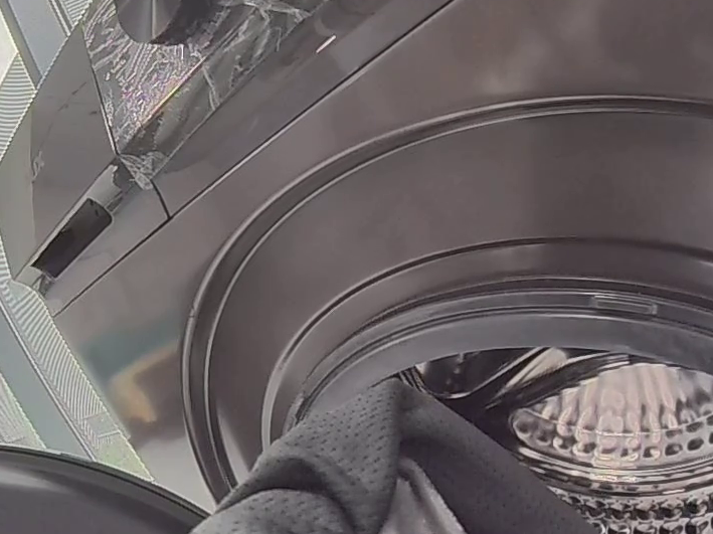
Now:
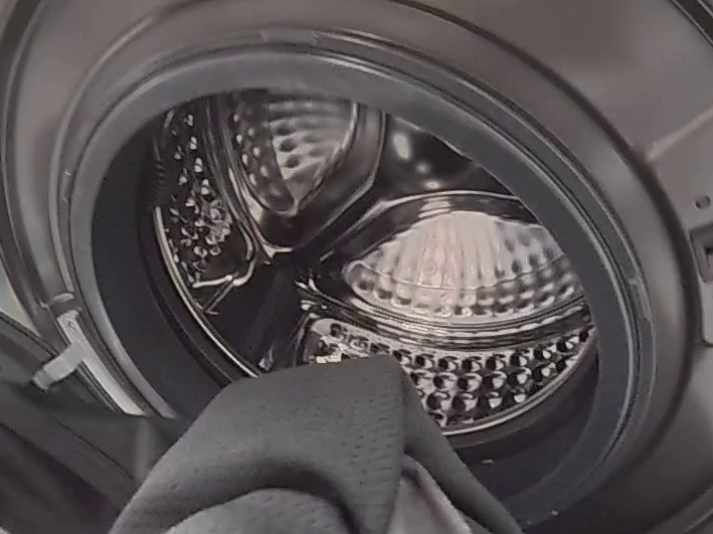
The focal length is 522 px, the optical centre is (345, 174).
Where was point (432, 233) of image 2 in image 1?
[614, 382]
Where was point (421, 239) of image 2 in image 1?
[601, 387]
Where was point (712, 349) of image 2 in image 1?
out of view
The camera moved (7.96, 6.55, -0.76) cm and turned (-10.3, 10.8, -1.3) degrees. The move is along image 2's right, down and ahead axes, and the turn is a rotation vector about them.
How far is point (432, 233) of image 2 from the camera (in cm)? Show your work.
Same point in image 1: (614, 382)
Lens distortion: too large to triangulate
Estimated depth ≈ 55.9 cm
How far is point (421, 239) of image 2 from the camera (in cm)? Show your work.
Same point in image 1: (601, 387)
Lens distortion: too large to triangulate
Estimated depth ≈ 56.5 cm
